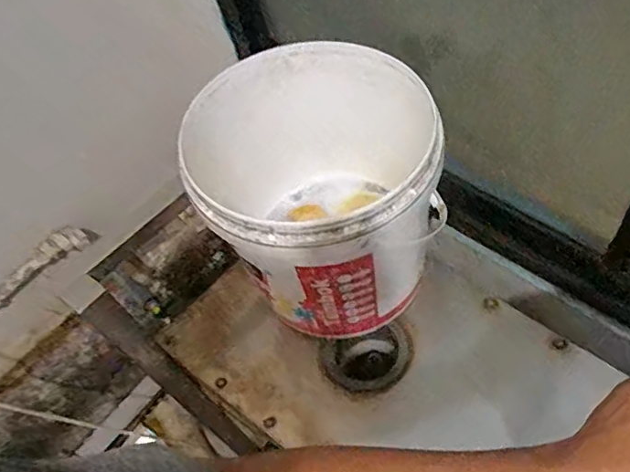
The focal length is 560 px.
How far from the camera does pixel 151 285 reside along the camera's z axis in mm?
1380

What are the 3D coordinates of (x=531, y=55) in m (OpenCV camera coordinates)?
(0.305, -0.255, 0.755)

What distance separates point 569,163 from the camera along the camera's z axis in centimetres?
79.6

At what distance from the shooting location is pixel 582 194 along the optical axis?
2.618 feet

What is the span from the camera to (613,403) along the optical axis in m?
0.344

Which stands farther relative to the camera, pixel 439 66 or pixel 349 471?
pixel 439 66

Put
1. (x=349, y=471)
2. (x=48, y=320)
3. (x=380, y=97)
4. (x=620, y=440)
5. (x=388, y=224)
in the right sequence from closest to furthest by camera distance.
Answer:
(x=620, y=440) → (x=349, y=471) → (x=388, y=224) → (x=380, y=97) → (x=48, y=320)

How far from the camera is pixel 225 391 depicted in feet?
2.727

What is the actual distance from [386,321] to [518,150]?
0.331m

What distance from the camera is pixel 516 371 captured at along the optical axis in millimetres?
778

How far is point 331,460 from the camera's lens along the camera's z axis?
0.402 metres

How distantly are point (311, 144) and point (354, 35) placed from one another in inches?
7.06

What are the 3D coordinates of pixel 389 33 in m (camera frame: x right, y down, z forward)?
(0.110, -0.288, 0.797)

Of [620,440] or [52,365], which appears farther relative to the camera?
[52,365]

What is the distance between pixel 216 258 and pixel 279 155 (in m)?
0.599

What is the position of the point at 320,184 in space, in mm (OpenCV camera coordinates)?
(14, -86, 956)

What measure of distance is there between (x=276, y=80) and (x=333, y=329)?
35.2 centimetres

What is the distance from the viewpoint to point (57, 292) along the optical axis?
3.795 ft

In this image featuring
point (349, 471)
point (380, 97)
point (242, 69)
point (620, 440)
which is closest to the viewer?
point (620, 440)

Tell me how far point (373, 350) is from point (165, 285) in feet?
2.120

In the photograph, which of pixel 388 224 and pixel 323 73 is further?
pixel 323 73

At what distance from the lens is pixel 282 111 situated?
0.827 m

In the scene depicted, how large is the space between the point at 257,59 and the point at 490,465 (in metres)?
0.575
